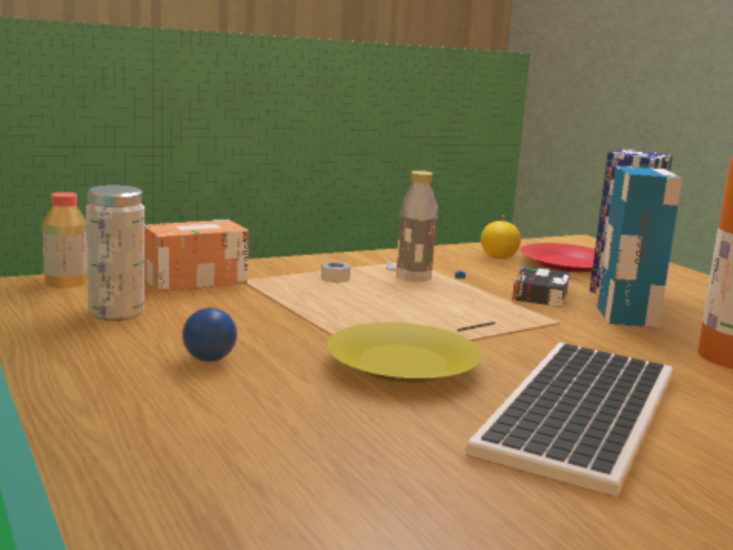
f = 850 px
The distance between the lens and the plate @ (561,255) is 1442 millimetres.
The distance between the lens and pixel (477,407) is 831 millimetres.
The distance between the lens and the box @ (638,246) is 1079 millimetres.
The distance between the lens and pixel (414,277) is 1234 millimetres.
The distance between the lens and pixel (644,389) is 856 millimetres.
